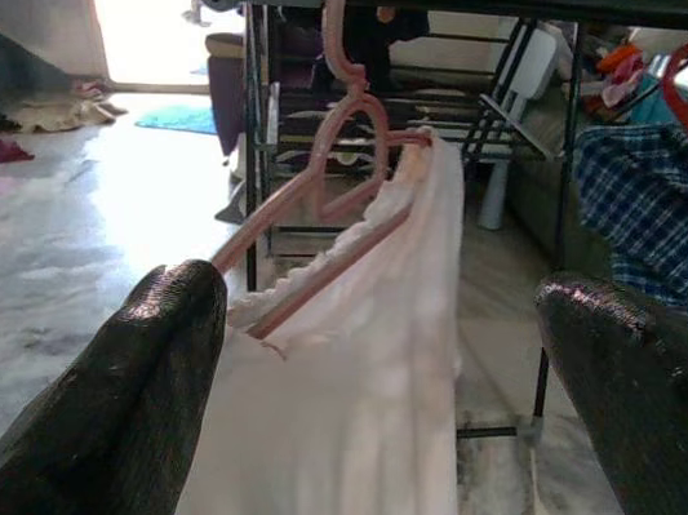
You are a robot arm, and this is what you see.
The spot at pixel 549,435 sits 102.0 cm from the camera.
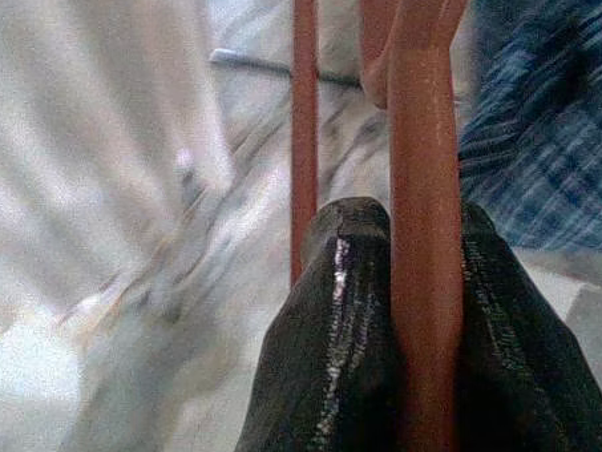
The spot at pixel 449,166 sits 6.4 cm from the camera.
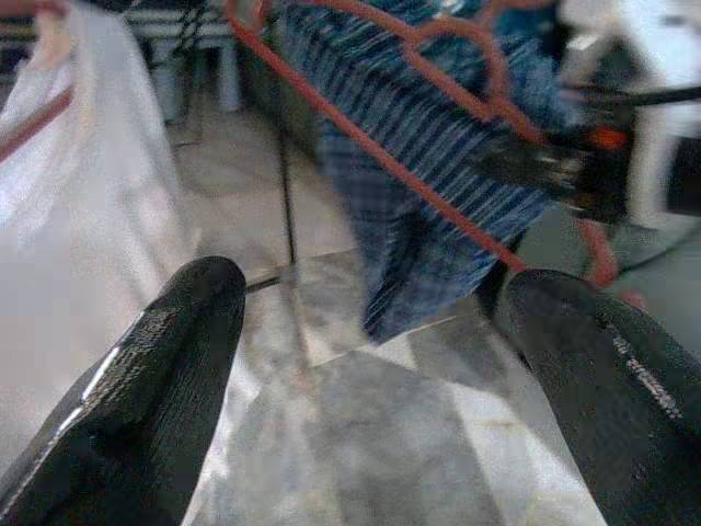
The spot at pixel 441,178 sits 38.5 cm from the camera.
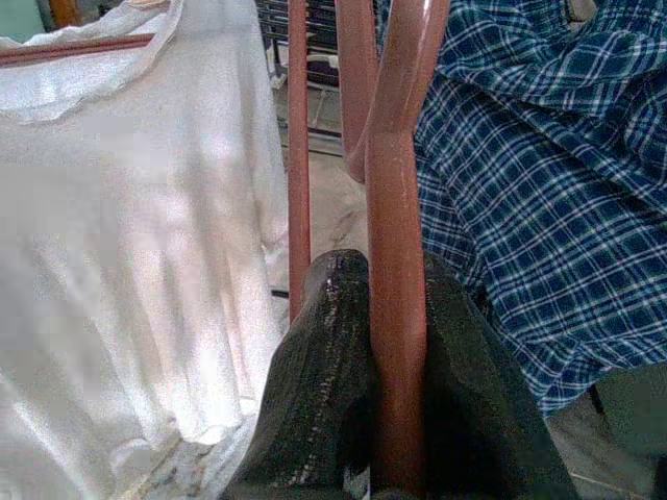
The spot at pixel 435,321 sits 6.4 cm from the camera.
